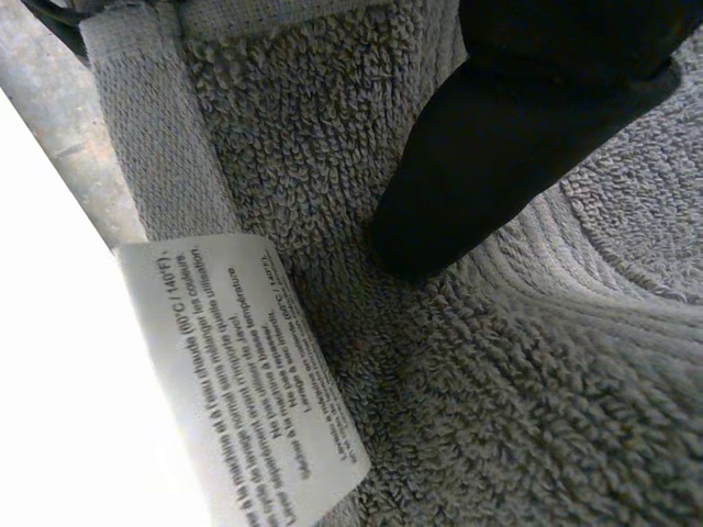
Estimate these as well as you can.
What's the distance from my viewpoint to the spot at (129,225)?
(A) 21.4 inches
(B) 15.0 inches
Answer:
(A) 21.4 inches
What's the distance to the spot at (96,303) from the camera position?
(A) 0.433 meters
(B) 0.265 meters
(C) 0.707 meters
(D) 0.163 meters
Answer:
(A) 0.433 meters
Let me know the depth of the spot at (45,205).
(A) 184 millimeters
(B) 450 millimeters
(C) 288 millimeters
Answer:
(B) 450 millimeters
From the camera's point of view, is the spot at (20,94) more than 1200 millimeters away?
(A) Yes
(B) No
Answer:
(B) No
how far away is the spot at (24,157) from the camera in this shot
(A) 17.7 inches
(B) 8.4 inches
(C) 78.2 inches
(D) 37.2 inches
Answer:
(A) 17.7 inches
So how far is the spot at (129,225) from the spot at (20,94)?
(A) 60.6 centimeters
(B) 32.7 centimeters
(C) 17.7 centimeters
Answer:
(C) 17.7 centimeters
